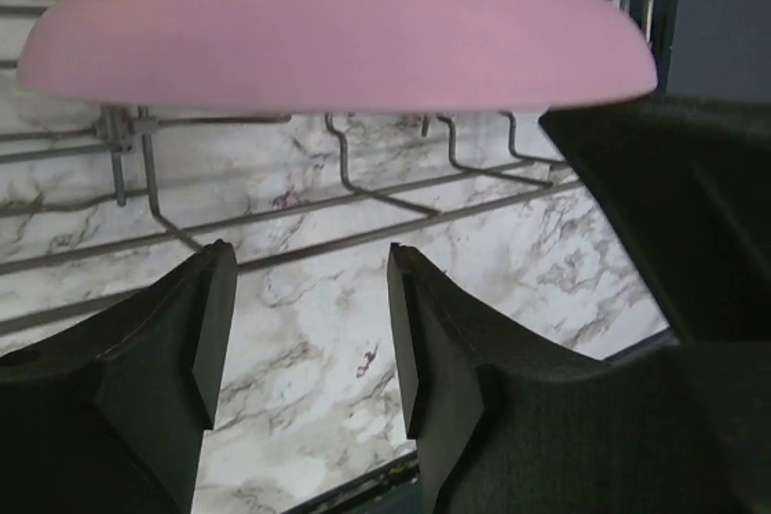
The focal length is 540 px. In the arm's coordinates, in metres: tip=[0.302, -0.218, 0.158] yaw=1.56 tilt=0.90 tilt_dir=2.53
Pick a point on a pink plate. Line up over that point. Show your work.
Pink plate: at (289, 37)
Where the gripper would land: (154, 188)
Offset right in the picture: about -0.024 m (measured parallel to the ground, though from here the point appears right of the landing spot)
Offset up in the picture: about 0.055 m
Picture right, in the arm's axes = (cos(yaw), sin(yaw)) = (cos(1.56), sin(1.56)) = (0.011, 1.000)
Picture up, in the arm's axes = (-sin(yaw), cos(yaw)) = (-1.000, 0.011)
Move = offset right * picture right + offset up * picture up = -0.024 * (0.011, 1.000) + 0.055 * (-1.000, 0.011) = (-0.055, -0.023) m
Goal = tip + move = (0.302, -0.218) + (-0.055, -0.023) = (0.247, -0.241) m
Length of the move = sqrt((-0.055)^2 + (-0.023)^2) = 0.060 m
Already lined up (within 0.02 m)? 0.060 >= 0.02, so no
